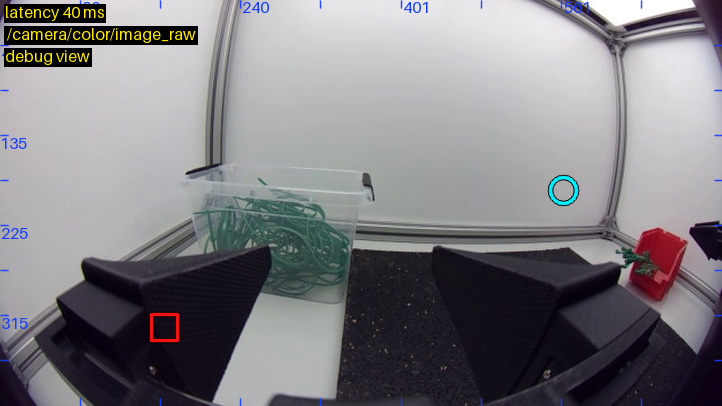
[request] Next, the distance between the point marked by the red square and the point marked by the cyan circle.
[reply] 91.0 cm.
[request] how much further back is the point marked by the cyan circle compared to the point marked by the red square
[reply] 56.1 cm.
